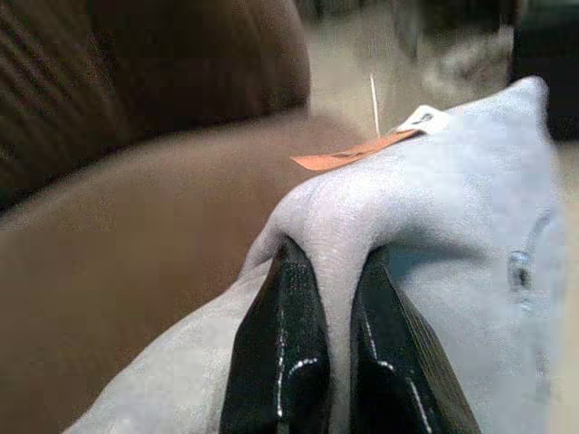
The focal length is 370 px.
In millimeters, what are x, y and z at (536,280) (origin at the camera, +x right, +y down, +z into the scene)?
(89, 22, 134)

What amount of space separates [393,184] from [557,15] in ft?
3.284

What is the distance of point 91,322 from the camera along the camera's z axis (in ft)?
0.906

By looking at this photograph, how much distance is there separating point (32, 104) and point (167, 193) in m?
0.332

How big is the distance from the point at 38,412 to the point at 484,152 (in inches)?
11.95

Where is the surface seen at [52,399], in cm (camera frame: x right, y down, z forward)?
(-15.7, 11.9, 24.4)

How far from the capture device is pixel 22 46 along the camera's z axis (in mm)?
530

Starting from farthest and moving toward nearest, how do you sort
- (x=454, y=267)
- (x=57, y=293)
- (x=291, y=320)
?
(x=57, y=293)
(x=454, y=267)
(x=291, y=320)

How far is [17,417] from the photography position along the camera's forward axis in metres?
0.240

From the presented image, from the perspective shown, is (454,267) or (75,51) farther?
(75,51)

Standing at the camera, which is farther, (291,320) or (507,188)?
(507,188)

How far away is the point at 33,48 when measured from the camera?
53.5 centimetres

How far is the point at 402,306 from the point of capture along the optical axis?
68 mm

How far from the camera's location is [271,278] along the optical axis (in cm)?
7.3

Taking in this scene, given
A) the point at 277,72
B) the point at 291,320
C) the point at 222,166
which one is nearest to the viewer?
the point at 291,320

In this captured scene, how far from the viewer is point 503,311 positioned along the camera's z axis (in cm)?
11.3

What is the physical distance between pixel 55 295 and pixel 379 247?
311mm

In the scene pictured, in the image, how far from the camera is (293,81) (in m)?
0.554

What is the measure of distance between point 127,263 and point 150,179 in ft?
0.464

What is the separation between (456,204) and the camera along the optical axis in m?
0.110

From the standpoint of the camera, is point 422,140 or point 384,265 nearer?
point 384,265

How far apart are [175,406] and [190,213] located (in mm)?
292

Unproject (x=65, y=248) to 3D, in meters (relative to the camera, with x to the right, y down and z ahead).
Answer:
(-0.216, 0.028, 0.353)
